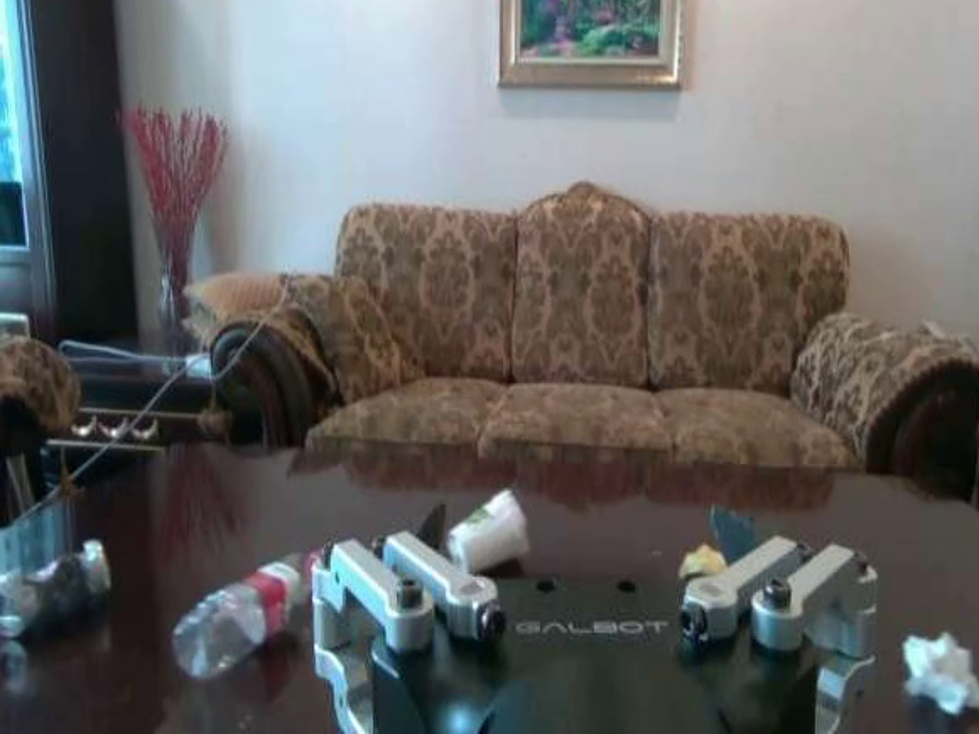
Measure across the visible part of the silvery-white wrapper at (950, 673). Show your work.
Physical size ~ 6.3 cm
Opposite edges: (911, 677), (973, 671)
Size in the image = sqrt((973 - 911)**2 + (677 - 671)**2) = 62 px
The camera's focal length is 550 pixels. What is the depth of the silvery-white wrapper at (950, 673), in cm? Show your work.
Depth = focal length * physical size / size in the image = 550 * 6.3 / 62 = 55.9 cm
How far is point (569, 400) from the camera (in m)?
1.787
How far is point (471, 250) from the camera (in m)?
2.162
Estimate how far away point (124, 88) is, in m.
2.518
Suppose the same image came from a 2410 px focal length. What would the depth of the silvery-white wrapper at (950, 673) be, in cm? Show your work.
Depth = focal length * physical size / size in the image = 2410 * 6.3 / 62 = 244.9 cm
